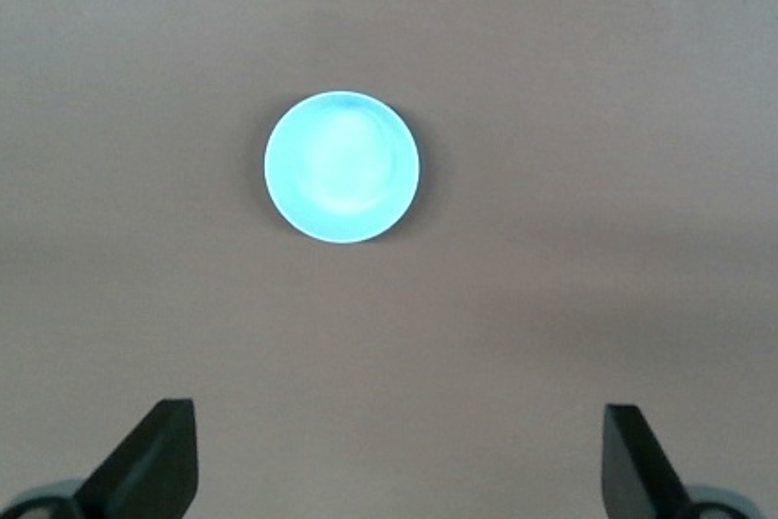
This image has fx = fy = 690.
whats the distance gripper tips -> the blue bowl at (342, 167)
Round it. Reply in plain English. Distance from the claw tips to the blue bowl at (342, 167) is estimated at 42 cm.
